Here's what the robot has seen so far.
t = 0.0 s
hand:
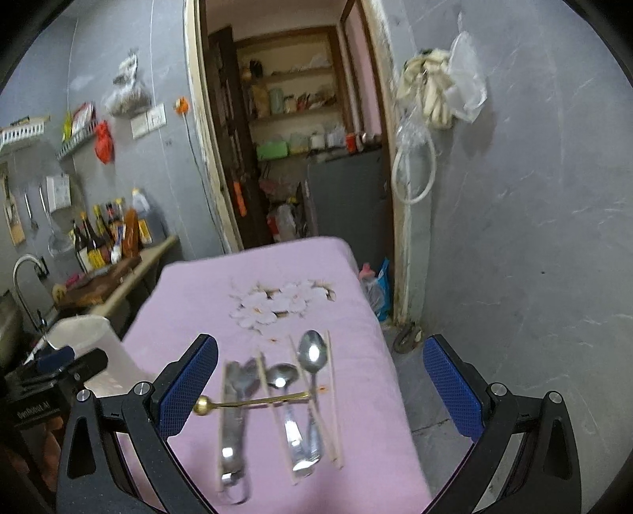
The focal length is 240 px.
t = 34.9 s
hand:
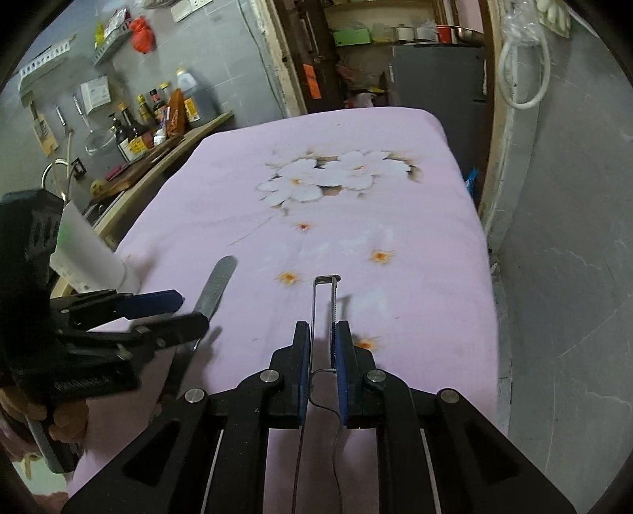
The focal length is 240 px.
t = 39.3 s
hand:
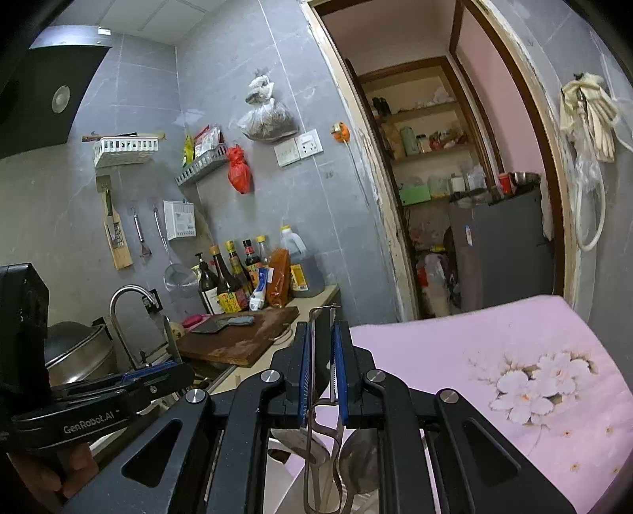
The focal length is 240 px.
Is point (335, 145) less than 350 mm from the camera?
no
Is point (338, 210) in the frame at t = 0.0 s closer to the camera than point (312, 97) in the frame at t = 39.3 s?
no
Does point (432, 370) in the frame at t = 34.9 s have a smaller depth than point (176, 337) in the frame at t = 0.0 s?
yes
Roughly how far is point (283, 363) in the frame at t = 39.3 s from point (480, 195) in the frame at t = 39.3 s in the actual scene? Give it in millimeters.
1861
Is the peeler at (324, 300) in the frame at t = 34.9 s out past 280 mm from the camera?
no
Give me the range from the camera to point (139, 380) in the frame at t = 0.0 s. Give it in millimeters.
242
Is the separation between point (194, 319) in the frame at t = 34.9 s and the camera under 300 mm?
yes
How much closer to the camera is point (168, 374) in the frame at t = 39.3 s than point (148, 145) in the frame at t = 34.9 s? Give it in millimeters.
547
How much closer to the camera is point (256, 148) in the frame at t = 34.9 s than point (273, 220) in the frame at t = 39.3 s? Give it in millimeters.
528
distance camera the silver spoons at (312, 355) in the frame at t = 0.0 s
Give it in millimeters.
291
